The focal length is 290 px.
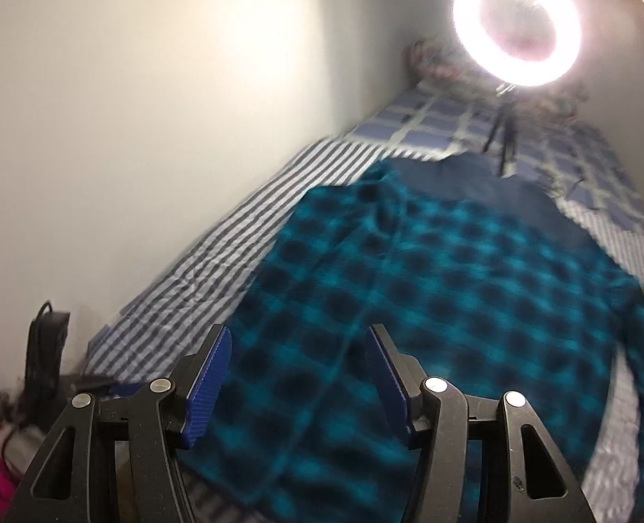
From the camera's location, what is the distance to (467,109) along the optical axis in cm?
83.6

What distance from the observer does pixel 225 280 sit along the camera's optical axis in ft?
1.353

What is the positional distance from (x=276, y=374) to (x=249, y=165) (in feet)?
1.394

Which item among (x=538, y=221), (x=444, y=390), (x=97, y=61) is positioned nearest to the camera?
(x=444, y=390)

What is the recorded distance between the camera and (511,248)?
39.0cm

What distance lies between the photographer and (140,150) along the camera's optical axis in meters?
0.353

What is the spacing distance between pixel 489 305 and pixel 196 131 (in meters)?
0.526

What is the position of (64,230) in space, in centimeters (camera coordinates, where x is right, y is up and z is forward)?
(-37.0, 4.5, 29.1)

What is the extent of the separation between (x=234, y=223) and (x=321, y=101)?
1.341 feet

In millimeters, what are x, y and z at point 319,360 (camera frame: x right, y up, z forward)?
(-1, -113, 316)

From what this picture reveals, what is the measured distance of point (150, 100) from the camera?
0.328 meters

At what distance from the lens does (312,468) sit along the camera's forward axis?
0.233 metres

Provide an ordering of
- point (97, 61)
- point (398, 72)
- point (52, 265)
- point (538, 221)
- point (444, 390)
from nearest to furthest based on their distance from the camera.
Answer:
point (444, 390)
point (97, 61)
point (52, 265)
point (538, 221)
point (398, 72)

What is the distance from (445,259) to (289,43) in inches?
21.11

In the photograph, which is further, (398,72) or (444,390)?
(398,72)

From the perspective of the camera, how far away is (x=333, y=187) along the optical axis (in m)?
0.501

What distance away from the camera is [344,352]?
0.322m

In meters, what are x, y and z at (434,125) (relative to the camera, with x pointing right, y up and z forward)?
(0.339, 0.393, 0.732)

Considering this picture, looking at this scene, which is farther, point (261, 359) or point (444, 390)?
point (261, 359)

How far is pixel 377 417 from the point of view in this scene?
10.40 inches

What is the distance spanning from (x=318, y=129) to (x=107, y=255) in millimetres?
575

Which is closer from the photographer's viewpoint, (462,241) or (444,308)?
(444,308)

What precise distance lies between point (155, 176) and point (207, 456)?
0.410m
